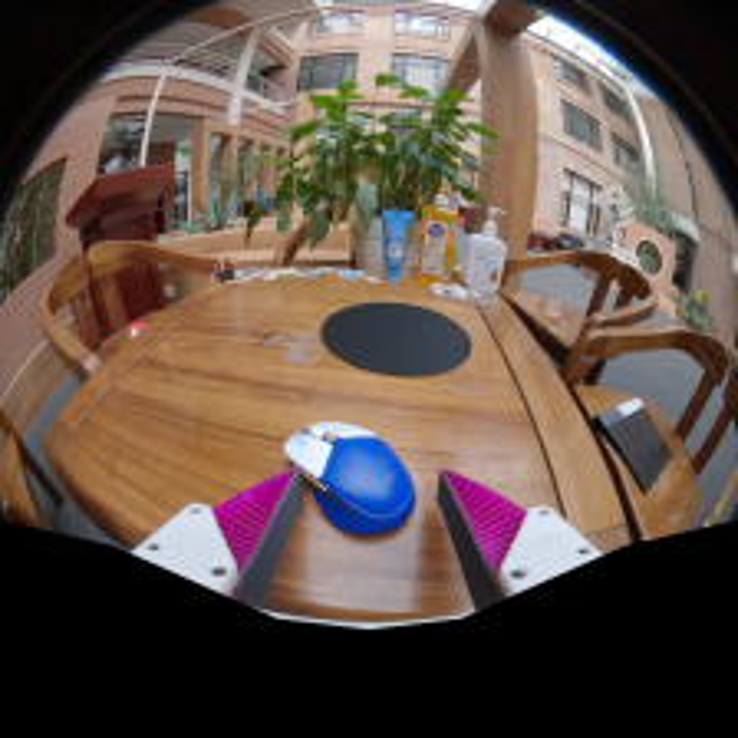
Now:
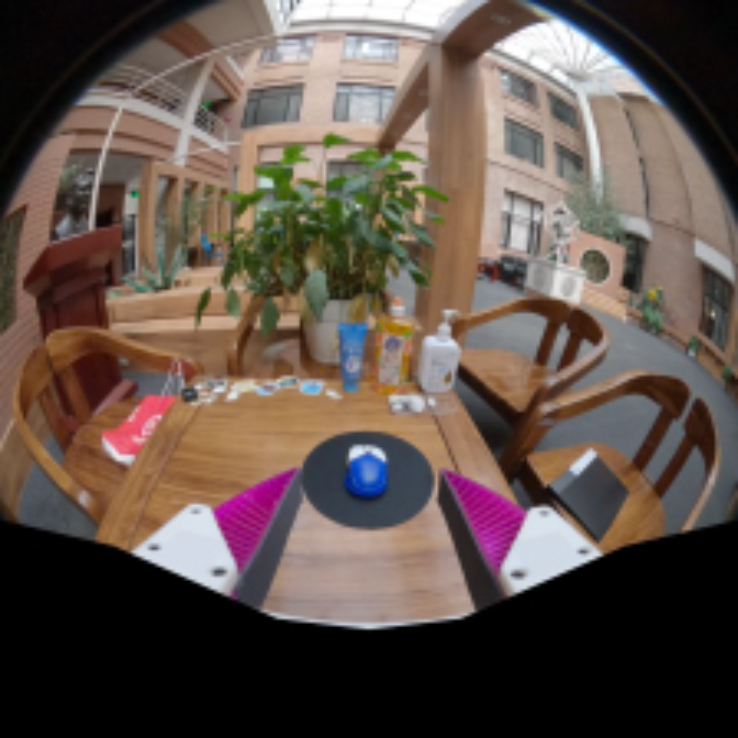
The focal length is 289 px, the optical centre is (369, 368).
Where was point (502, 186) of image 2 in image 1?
[561, 164]
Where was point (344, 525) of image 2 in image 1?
[359, 366]
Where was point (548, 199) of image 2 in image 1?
[606, 183]
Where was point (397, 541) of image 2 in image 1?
[419, 390]
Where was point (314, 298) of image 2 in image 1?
[363, 206]
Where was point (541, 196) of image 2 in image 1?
[600, 179]
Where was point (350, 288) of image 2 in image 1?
[402, 206]
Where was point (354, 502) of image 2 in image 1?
[376, 349]
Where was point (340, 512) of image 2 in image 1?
[358, 355]
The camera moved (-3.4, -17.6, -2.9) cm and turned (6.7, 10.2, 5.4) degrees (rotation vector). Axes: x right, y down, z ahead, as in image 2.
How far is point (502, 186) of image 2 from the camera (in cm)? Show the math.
Match in image 1: (561, 164)
Lens distortion: too large to triangulate
Estimated depth: about 532.7 cm
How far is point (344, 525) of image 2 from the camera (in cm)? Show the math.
Match in image 1: (359, 366)
Lens distortion: too large to triangulate
Estimated depth: about 35.5 cm
